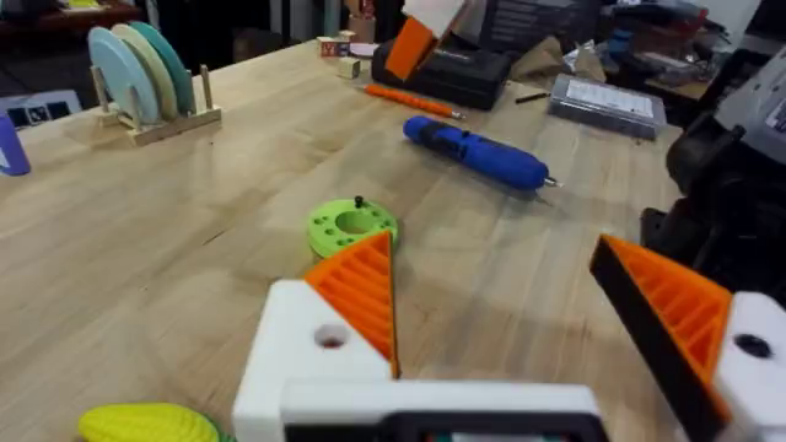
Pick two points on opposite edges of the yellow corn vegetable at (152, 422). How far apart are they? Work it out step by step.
Real span ~ 7.3 cm
Opposite edges: (79, 422), (209, 422)
Span in pixels = 209 - 79 = 130 px
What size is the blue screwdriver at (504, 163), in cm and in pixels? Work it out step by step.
Real span ~ 22.4 cm
Opposite edges: (404, 124), (561, 186)
Span in pixels = sqrt((561 - 404)**2 + (186 - 124)**2) = 169 px
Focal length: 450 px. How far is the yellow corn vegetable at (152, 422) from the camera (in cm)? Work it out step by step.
Distance = focal length * real span / span in pixels = 450 * 7.3 / 130 = 25.3 cm
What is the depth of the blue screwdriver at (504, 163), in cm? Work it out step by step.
Distance = focal length * real span / span in pixels = 450 * 22.4 / 169 = 59.6 cm
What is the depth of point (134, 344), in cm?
31.9
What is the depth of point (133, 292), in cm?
35.7
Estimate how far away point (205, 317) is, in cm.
34.7
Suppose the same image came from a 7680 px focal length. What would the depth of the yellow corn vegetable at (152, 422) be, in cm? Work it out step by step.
Distance = focal length * real span / span in pixels = 7680 * 7.3 / 130 = 431.3 cm
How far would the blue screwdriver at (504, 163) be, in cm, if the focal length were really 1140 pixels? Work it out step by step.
Distance = focal length * real span / span in pixels = 1140 * 22.4 / 169 = 151.1 cm
